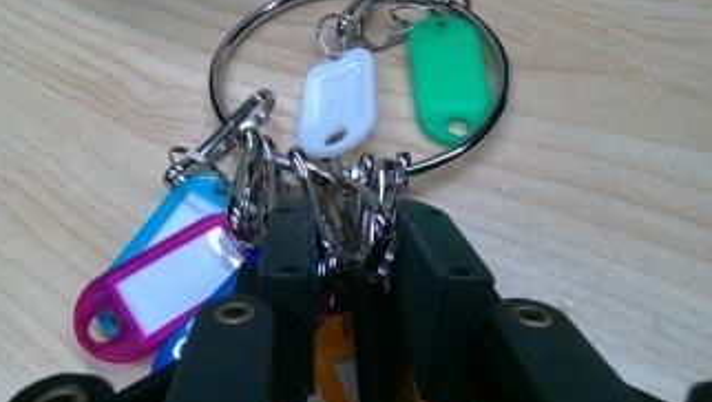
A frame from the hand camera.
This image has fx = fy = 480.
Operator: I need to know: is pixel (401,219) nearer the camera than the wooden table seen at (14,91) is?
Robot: Yes
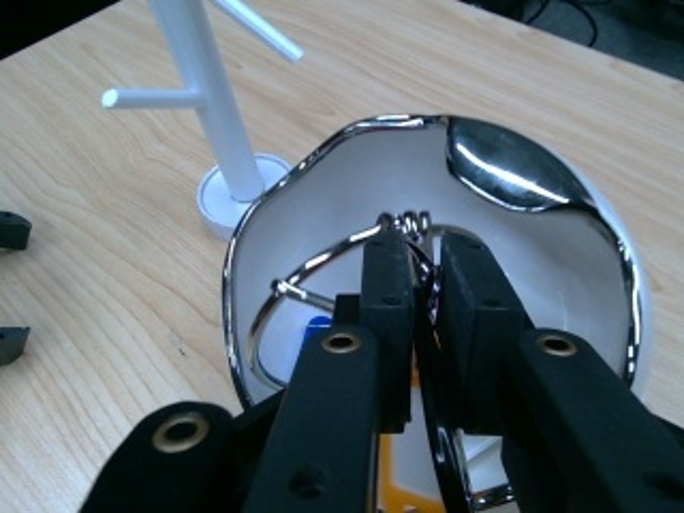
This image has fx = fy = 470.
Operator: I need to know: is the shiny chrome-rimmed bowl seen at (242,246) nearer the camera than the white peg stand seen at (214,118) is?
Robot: Yes
